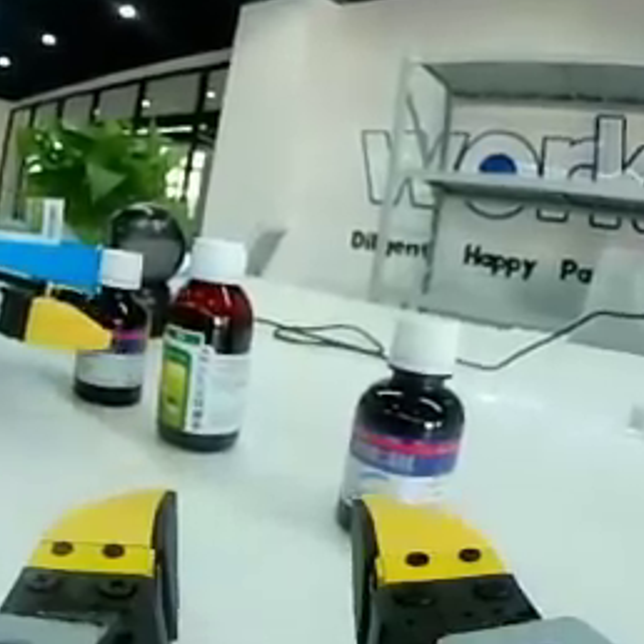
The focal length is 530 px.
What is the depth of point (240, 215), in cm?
353.5
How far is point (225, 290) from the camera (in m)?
0.28
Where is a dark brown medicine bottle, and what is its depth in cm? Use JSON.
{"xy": [203, 343], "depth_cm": 26.9}
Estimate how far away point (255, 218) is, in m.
3.46
